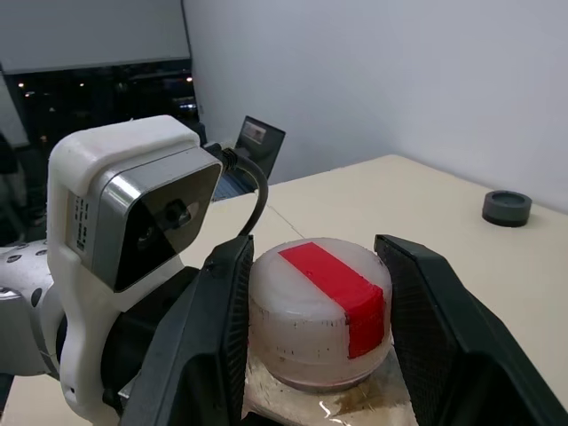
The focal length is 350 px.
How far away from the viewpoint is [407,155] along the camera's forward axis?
0.87 metres

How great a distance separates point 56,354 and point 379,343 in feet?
0.45

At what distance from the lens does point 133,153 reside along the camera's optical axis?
0.336 feet

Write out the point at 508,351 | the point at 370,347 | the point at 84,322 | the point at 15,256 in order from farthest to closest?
the point at 15,256, the point at 84,322, the point at 370,347, the point at 508,351

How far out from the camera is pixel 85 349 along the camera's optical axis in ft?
0.41

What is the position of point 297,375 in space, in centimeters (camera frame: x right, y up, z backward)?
(0.5, -4.1, -8.6)

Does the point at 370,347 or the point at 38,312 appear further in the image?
the point at 38,312

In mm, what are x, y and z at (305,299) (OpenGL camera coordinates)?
(6, -21, -82)

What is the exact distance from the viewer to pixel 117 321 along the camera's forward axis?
132mm

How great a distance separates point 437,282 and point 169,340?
0.174ft

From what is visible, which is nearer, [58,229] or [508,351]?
[508,351]

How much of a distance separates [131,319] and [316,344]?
3.23 inches

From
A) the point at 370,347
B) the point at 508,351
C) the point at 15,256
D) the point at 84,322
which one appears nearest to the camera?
the point at 508,351

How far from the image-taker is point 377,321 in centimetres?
8.2

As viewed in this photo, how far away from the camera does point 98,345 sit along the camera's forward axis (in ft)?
0.42

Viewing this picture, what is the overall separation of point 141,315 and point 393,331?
0.09 meters

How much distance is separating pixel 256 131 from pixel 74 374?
901 mm

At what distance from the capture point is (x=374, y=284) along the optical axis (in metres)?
0.08

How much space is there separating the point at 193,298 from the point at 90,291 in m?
0.07

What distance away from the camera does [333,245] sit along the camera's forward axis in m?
0.10

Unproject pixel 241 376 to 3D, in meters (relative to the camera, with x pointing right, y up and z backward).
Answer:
(-0.008, -0.033, -0.070)

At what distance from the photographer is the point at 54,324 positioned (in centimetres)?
14.4

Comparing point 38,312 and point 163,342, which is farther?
point 38,312
